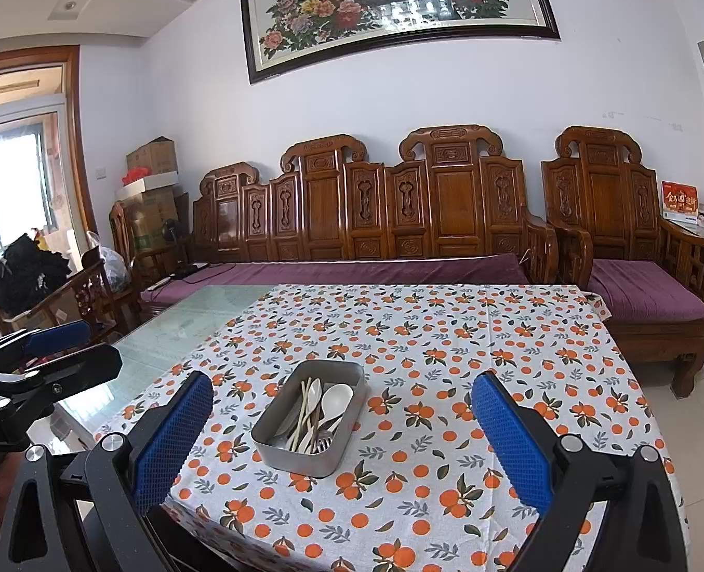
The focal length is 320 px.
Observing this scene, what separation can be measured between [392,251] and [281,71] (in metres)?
1.27

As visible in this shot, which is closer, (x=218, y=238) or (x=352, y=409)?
(x=352, y=409)

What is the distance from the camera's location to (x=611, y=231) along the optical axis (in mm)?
1172

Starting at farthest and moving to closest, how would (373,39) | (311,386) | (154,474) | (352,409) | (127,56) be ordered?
(127,56), (373,39), (311,386), (352,409), (154,474)

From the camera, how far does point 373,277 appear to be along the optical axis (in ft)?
4.64

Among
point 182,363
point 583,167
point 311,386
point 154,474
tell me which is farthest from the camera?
point 583,167

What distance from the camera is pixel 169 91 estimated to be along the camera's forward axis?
6.182 ft

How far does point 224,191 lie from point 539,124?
1952 mm

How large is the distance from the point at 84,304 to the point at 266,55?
1.72 m

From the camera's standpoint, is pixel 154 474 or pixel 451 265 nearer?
pixel 154 474

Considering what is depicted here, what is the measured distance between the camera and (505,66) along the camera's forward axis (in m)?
1.20

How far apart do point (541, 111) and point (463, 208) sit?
68.3cm

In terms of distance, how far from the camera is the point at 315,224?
176.6 centimetres

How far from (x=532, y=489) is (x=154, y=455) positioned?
0.11m

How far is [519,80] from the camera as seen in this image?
120.1 centimetres

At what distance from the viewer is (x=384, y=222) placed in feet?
5.31

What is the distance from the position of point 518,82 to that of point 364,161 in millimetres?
949

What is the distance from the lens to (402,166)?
1.55m

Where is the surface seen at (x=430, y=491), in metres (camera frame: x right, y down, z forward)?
(0.102, 0.259, 0.336)

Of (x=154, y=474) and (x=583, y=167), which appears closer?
(x=154, y=474)

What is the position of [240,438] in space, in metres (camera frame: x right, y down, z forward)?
(-0.182, 0.250, 0.460)

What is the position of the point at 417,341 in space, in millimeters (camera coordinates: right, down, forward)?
(143, 120, 675)

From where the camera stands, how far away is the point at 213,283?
1.62 meters
